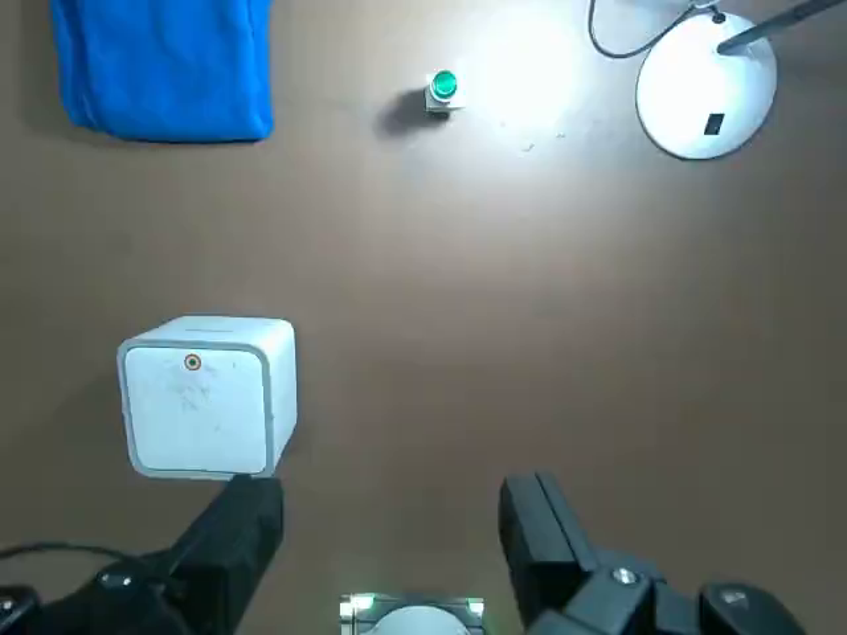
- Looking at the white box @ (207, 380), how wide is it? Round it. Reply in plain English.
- Measured across, the white box @ (207, 380) comes to 0.17 meters.
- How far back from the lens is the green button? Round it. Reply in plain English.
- The estimated depth of the green button from the camera is 0.46 meters.
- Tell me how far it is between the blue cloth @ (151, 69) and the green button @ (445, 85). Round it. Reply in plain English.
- The estimated distance from the green button @ (445, 85) to the blue cloth @ (151, 69) is 0.29 meters.
